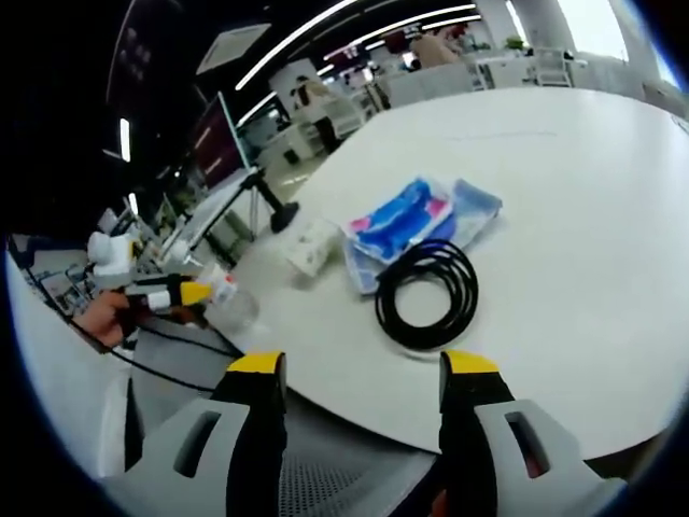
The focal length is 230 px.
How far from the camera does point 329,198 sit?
520 millimetres

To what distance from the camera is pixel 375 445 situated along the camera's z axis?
145mm

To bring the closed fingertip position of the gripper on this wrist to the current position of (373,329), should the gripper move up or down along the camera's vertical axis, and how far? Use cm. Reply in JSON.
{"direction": "down", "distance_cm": 2.6}

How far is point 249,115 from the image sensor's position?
3.95 meters

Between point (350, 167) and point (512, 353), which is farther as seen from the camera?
point (350, 167)

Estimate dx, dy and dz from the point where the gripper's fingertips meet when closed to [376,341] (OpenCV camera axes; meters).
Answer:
(0.012, 0.036, 0.094)

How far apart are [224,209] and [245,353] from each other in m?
0.33

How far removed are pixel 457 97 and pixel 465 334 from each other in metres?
0.99

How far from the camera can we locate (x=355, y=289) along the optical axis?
0.29m

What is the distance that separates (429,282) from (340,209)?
0.883ft

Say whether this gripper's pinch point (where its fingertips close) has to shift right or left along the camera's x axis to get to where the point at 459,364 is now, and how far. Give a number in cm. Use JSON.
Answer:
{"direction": "right", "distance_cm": 3.5}

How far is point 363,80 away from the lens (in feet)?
9.52

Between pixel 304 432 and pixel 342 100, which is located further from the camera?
pixel 342 100

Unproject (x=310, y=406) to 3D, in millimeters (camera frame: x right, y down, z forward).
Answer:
(-46, 162, 199)

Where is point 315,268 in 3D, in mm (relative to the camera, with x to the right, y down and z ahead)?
(-53, 22, 319)

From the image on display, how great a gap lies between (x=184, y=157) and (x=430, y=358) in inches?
201.28

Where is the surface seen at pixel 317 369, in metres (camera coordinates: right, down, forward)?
(-0.041, 0.130, 0.228)

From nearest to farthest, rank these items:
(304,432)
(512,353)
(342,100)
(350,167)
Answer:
(512,353), (304,432), (350,167), (342,100)

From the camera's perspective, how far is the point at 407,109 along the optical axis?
0.88 meters

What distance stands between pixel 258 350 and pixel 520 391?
31.9 centimetres

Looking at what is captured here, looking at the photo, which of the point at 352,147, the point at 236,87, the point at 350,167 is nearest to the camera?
the point at 350,167

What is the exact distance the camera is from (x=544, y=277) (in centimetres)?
17.0

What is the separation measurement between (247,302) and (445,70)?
4.106 feet

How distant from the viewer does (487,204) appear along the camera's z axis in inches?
9.60

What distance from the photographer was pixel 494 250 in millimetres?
224

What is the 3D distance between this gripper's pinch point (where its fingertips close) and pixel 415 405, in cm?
9.0

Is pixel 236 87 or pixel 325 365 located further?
pixel 236 87
